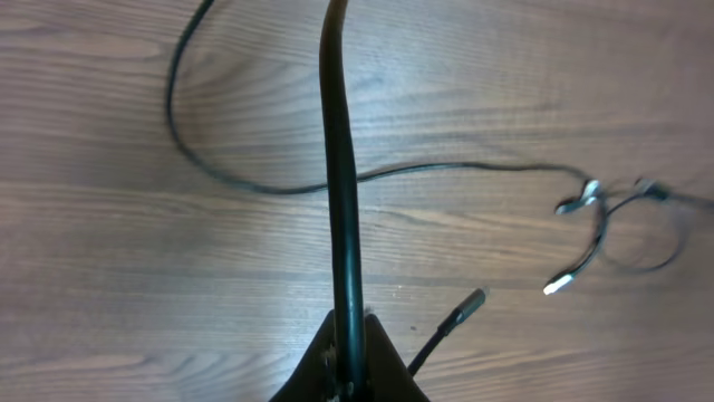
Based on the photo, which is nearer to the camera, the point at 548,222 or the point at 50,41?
the point at 50,41

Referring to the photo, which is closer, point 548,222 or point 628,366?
point 548,222

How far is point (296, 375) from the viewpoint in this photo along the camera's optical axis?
0.06 meters

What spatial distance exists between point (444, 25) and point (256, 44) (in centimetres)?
16.9

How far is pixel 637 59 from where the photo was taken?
14.70 inches

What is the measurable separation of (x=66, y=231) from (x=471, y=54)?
39.6 centimetres

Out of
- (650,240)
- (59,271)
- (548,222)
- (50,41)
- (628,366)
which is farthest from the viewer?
(628,366)

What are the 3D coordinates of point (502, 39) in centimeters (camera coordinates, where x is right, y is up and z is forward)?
(13.7, 15.4, 34.2)

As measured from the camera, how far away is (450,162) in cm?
36.1

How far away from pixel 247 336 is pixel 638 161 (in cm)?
46.4

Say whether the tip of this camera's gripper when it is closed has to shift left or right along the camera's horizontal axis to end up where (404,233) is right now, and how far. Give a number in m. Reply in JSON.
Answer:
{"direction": "right", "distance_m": 0.048}

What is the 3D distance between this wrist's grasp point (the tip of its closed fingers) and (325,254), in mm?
265

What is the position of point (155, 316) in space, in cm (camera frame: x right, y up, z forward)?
(-19.2, -10.9, 34.1)

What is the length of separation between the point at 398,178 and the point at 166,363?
29.2cm

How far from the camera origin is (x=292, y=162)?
0.33 metres

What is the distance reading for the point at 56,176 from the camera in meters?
0.30

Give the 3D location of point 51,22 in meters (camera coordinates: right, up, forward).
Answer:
(-0.235, 0.137, 0.275)

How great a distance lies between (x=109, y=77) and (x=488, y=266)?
0.40 meters

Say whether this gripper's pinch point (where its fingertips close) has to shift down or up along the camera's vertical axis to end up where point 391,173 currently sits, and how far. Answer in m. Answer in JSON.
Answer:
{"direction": "up", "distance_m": 0.061}

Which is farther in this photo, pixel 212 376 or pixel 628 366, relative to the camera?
pixel 628 366

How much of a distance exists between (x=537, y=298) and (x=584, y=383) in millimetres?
155

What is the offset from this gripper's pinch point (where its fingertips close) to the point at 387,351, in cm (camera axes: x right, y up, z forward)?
(0.7, 0.5, -2.5)

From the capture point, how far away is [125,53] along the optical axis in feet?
0.95

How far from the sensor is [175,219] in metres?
0.33

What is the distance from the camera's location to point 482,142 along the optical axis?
0.36 m

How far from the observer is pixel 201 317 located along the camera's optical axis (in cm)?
35.0

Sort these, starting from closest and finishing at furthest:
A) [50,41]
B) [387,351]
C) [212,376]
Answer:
1. [387,351]
2. [50,41]
3. [212,376]
